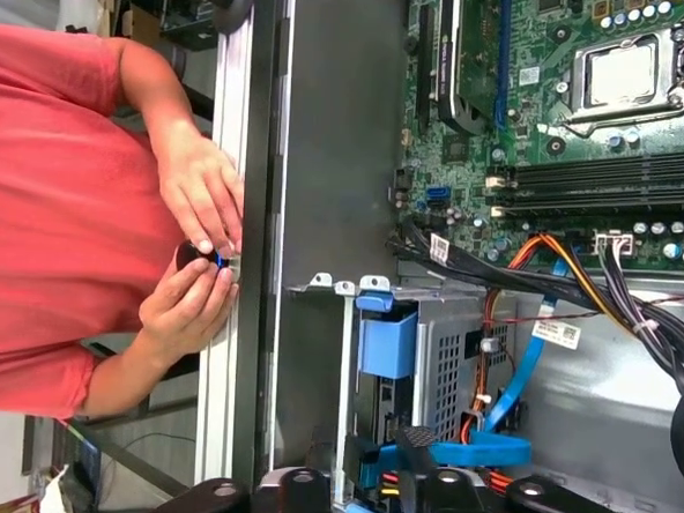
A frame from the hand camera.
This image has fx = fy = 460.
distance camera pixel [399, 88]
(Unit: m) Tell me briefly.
The z-distance from the camera to pixel [399, 88] is 0.380 meters.
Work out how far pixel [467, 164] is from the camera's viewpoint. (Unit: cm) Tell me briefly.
Pixel [467, 164] lies at roughly 34.9 centimeters from the camera.
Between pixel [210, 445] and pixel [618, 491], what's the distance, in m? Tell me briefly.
Pixel [210, 445] and pixel [618, 491] are 0.444 meters apart.
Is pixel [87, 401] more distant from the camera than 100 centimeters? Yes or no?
no
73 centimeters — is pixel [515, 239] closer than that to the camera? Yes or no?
yes
